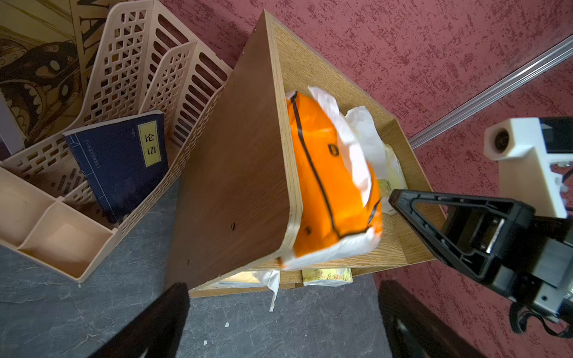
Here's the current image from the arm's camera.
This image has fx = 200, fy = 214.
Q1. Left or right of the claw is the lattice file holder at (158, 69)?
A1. Easy: left.

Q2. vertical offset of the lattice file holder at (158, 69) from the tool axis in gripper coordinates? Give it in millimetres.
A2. For the arm to point straight at the lattice file holder at (158, 69), its up/down shift in the tool frame is 88 mm up.

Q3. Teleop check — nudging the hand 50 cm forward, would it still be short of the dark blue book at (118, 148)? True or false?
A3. False

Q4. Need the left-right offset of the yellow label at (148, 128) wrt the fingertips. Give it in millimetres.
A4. My estimate is 237 mm to the left.

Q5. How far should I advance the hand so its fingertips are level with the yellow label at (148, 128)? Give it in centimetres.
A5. About 28.6 cm along the axis.

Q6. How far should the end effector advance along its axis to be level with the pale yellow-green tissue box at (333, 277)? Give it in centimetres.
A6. 18.0 cm in the pointing direction.

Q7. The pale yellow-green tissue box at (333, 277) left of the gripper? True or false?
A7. False

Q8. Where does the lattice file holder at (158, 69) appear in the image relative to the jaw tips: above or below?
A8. In the image, the lattice file holder at (158, 69) is above the jaw tips.

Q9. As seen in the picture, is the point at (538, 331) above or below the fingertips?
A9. The point at (538, 331) appears below the fingertips in the picture.

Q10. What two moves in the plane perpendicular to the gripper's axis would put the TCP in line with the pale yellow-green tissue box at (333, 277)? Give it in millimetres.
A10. It's 86 mm to the right and 221 mm down in the gripper's frame.

